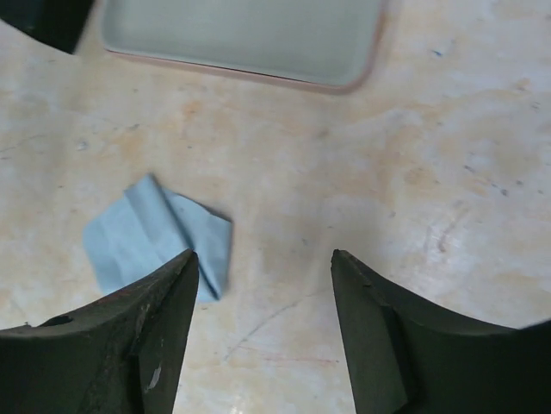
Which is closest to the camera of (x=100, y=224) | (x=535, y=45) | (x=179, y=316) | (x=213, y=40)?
(x=179, y=316)

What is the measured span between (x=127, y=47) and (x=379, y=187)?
17.5 cm

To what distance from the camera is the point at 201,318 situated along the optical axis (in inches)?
8.44

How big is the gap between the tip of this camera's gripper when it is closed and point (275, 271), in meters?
0.053

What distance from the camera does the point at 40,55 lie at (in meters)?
0.229

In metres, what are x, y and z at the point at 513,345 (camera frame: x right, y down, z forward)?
(0.031, 0.018, 0.044)

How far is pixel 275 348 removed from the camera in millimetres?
204

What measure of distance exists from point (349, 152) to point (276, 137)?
0.136 ft

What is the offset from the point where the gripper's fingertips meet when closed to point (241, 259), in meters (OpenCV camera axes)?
(-0.017, 0.010, 0.056)

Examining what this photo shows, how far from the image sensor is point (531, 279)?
0.167 m

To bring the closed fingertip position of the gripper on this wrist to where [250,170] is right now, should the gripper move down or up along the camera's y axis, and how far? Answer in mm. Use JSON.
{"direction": "up", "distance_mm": 43}

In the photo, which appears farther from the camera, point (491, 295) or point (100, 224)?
point (100, 224)

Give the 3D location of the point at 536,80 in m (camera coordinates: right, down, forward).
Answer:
(0.125, -0.062, 0.160)

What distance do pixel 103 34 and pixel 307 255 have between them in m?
0.180

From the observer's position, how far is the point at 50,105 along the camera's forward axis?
0.756 ft

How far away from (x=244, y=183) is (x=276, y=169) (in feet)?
0.069

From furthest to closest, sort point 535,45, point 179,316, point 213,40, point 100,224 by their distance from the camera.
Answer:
1. point 100,224
2. point 213,40
3. point 535,45
4. point 179,316

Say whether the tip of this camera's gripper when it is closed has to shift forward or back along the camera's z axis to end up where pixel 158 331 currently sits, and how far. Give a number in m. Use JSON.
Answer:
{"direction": "back", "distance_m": 0.053}

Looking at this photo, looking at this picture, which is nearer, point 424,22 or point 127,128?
point 424,22

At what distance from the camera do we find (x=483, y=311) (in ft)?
0.569

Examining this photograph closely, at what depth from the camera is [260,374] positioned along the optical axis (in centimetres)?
20.8

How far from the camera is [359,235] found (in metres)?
0.186

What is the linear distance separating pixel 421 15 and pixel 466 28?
0.023 meters

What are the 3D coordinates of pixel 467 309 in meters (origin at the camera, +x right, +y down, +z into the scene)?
(0.100, 0.052, 0.175)

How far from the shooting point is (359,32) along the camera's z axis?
0.177 metres

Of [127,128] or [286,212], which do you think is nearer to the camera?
[286,212]

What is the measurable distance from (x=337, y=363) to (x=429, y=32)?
7.31 inches
